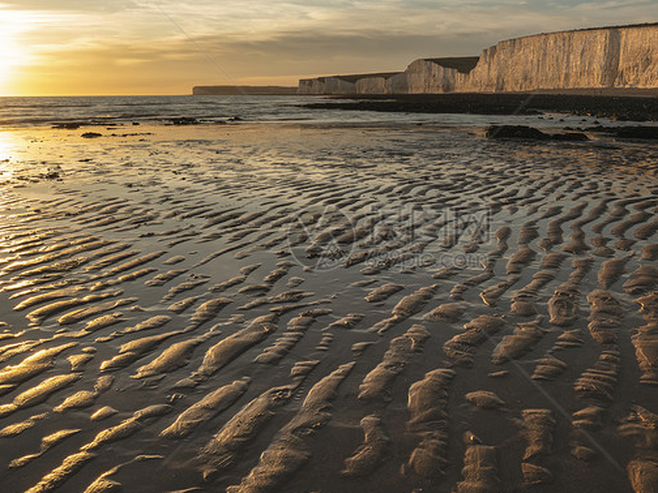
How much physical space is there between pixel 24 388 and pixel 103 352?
608 mm

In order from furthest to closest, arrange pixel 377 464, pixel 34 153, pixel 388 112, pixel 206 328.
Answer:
1. pixel 388 112
2. pixel 34 153
3. pixel 206 328
4. pixel 377 464

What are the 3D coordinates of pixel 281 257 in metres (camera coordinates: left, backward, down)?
(0.59, -7.03, 0.14)

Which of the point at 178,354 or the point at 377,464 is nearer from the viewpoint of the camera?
the point at 377,464

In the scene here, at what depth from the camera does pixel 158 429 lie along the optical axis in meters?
3.54

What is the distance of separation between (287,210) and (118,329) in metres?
5.08

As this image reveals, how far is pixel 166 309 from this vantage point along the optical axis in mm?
5433

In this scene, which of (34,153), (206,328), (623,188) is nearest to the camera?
(206,328)

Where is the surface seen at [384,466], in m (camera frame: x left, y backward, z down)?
(-0.33, -3.05, 1.27)

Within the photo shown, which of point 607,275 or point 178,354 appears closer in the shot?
point 178,354

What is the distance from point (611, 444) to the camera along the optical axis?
3.05 m

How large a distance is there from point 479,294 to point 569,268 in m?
1.50

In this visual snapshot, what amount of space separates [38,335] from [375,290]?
3168 millimetres

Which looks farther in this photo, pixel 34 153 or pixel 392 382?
pixel 34 153

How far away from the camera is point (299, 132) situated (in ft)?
94.7

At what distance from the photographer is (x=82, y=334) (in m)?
4.98

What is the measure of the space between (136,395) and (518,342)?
3040 millimetres

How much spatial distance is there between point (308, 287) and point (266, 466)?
9.65 feet

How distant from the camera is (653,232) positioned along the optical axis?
749cm

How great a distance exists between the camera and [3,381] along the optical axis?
4.25 m

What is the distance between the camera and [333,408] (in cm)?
365

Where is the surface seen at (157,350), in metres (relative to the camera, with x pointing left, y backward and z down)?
(1.40, -4.61, 0.86)

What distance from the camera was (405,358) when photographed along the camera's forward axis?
4.30 meters
